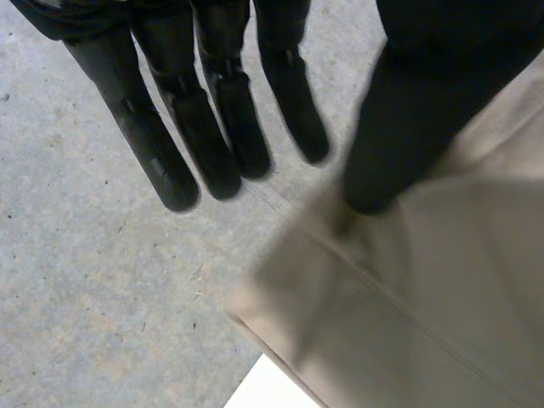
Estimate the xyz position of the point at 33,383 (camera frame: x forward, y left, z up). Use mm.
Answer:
(409, 294, -221)

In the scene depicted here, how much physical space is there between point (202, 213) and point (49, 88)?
27.0cm

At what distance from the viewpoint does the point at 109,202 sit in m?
0.457

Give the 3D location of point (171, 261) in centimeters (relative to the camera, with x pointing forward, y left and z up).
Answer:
(46.3, 13.8, -7.9)

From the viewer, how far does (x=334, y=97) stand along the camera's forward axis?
55.1 centimetres

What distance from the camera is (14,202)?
43.3 centimetres

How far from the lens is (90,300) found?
0.435m

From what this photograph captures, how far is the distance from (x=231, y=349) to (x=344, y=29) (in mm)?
540

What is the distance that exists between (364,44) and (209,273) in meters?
0.457

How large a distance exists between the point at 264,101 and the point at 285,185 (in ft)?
0.445

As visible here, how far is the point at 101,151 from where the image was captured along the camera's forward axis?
1.523 feet

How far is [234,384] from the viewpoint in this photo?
45.6 cm

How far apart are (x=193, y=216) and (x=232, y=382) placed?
0.235 meters

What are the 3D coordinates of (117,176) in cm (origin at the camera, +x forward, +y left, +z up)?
(46.4, 21.3, 3.7)

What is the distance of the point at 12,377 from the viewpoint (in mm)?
406

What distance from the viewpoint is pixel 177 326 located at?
453 mm

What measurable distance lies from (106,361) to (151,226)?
181mm

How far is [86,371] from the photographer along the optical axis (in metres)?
0.423
